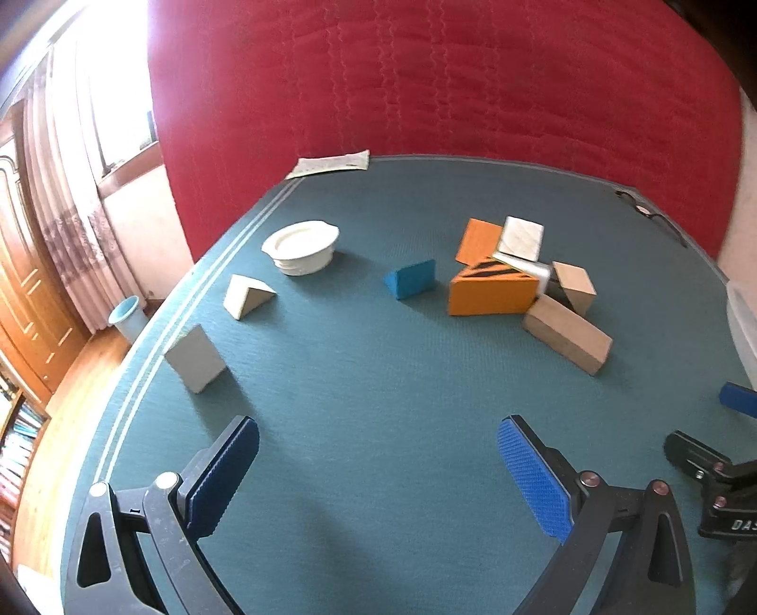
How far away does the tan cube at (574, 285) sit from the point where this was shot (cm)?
16 centimetres

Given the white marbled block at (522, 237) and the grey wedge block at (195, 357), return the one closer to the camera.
The grey wedge block

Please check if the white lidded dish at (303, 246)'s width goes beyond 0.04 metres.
Yes

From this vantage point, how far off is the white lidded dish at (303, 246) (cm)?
23 centimetres

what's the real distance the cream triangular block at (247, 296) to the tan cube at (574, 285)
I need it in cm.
23 centimetres

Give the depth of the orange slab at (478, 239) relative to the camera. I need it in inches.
9 inches

